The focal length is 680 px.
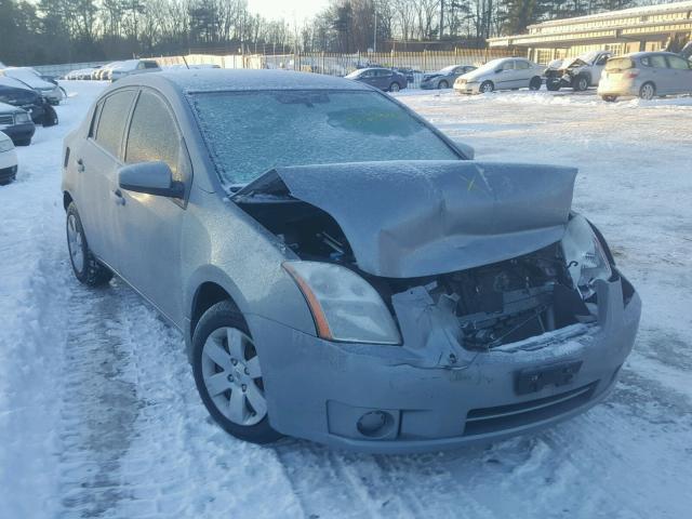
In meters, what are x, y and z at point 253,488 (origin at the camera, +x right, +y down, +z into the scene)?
(-0.38, 0.94, 2.79)

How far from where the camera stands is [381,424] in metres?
2.67

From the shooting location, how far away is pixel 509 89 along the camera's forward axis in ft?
98.9

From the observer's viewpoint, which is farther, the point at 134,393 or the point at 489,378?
the point at 134,393

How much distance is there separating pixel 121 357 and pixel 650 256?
14.8ft

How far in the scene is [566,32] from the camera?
136 ft

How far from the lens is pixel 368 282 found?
8.95ft

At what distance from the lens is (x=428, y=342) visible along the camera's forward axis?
8.54 feet

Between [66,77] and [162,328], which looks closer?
[162,328]

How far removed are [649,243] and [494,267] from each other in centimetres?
390

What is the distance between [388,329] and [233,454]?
38.9 inches

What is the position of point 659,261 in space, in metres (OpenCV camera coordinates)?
(2.71, 0.01, 5.87)

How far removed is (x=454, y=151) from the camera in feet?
14.0

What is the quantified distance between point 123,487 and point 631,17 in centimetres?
4038

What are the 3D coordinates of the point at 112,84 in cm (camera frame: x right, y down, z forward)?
(-174, -130, 505)

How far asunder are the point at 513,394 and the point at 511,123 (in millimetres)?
15176

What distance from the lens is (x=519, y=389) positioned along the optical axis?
8.71ft

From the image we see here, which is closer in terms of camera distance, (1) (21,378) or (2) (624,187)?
(1) (21,378)

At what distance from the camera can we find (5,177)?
402 inches

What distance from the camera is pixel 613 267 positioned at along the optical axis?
11.0 feet

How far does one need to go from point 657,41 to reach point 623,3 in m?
39.6

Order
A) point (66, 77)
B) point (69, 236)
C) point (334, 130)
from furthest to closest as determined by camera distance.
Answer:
point (66, 77), point (69, 236), point (334, 130)

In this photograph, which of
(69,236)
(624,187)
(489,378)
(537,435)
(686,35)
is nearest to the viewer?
(489,378)
